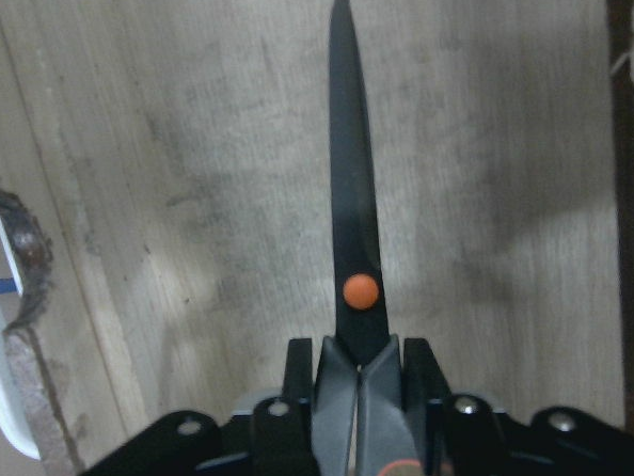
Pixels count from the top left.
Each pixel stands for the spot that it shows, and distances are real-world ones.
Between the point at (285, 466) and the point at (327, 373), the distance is 6.3 cm.
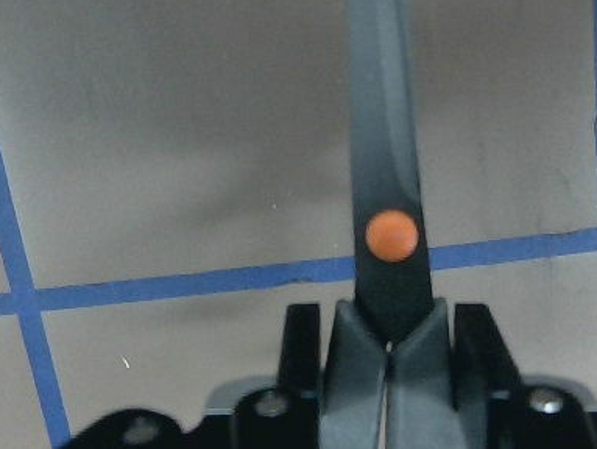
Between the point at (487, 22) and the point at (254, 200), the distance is 11.1 cm.
